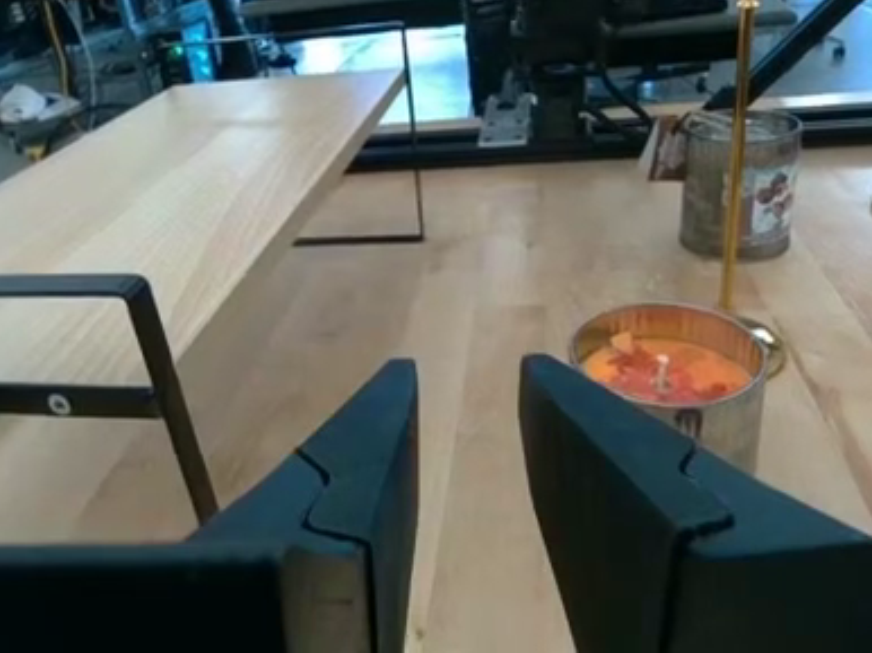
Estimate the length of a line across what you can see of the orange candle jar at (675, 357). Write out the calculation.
Real span: about 7.4 cm
Edges: (605, 315), (762, 409)
Apparent span = sqrt((762 - 605)^2 + (409 - 315)^2) = 183 px
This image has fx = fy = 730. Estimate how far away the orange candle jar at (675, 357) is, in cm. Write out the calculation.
Depth = focal length * real span / apparent span = 730 * 7.4 / 183 = 29.5 cm
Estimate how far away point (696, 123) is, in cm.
53.1
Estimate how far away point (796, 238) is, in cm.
54.2
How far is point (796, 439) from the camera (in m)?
0.361
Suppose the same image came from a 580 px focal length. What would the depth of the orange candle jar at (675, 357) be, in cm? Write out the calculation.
Depth = focal length * real span / apparent span = 580 * 7.4 / 183 = 23.5 cm
